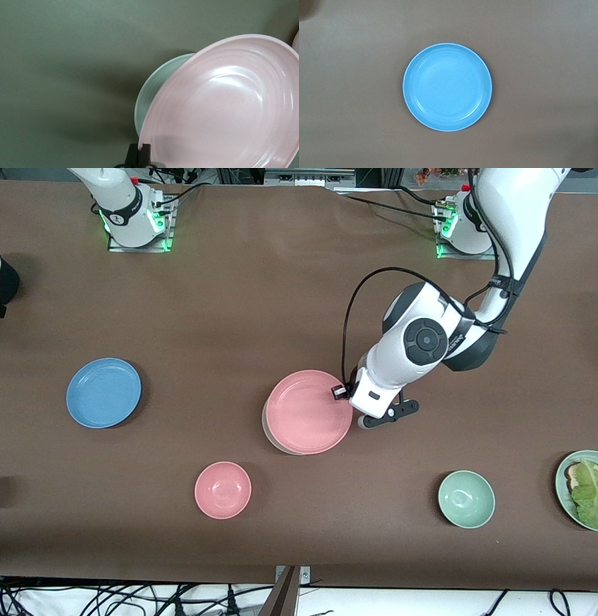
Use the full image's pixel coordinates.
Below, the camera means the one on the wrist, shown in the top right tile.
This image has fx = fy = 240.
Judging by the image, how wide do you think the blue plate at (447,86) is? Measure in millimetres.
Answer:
202 mm.
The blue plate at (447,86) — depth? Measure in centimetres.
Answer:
56.1 cm.
